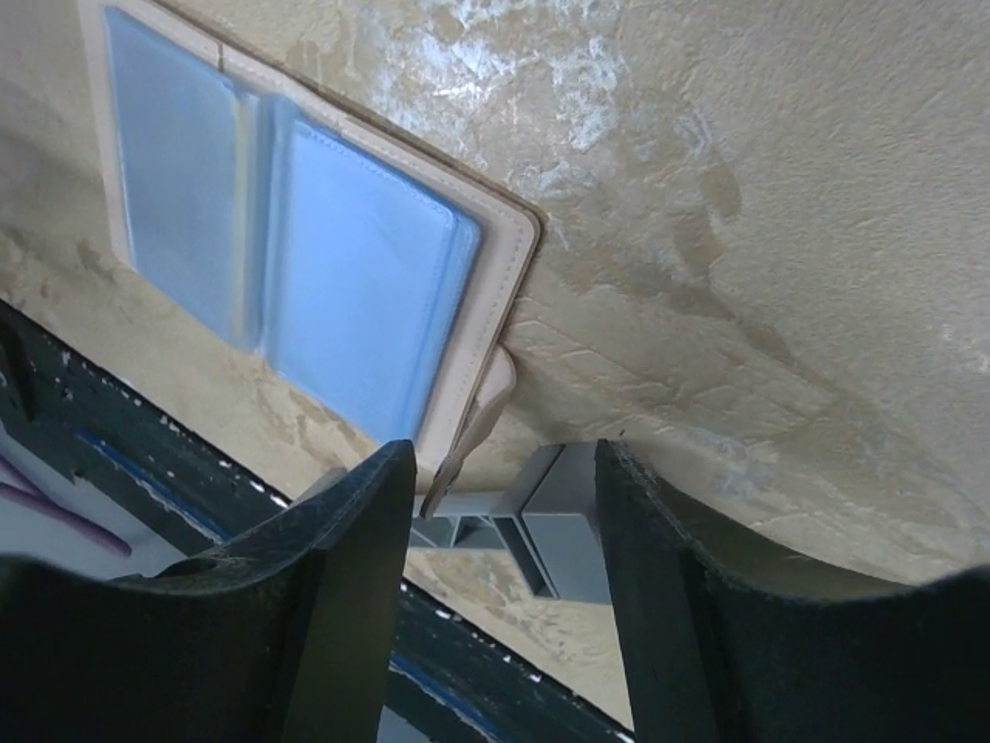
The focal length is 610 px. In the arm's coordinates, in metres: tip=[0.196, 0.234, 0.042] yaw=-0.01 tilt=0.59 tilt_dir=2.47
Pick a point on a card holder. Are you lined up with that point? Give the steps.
Card holder: at (393, 344)
Going straight down, the gripper lands at: (555, 393)
Error right in the picture ~ -0.049 m
Error up in the picture ~ 0.008 m
Picture right, in the arm's axes = (cos(yaw), sin(yaw)) = (cos(-0.01), sin(-0.01)) = (1.000, -0.010)
Picture up, in the arm's axes = (-sin(yaw), cos(yaw)) = (0.010, 1.000)
Move = error right * picture right + error up * picture up = -0.049 * (1.000, -0.010) + 0.008 * (0.010, 1.000) = (-0.049, 0.008) m
Target = tip + move = (0.196, 0.234) + (-0.049, 0.008) = (0.147, 0.242) m
Distance to move = sqrt((-0.049)**2 + 0.008**2) = 0.050 m
Lined up (within 0.02 m)? 0.050 >= 0.02, so no
